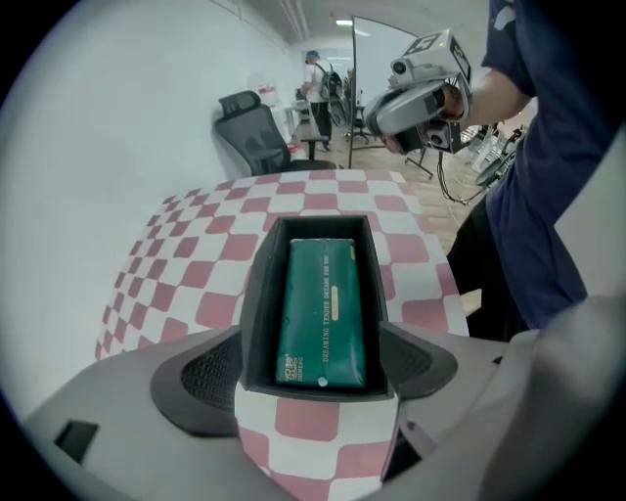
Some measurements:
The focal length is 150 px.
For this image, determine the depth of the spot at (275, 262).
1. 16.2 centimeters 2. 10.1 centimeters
1
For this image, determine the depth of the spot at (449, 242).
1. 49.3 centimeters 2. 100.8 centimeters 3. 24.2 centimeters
2
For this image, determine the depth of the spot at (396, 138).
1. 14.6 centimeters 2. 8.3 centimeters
1
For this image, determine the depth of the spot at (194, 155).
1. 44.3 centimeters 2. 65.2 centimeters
2
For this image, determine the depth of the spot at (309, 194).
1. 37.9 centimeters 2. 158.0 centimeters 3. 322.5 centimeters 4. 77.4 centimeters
1
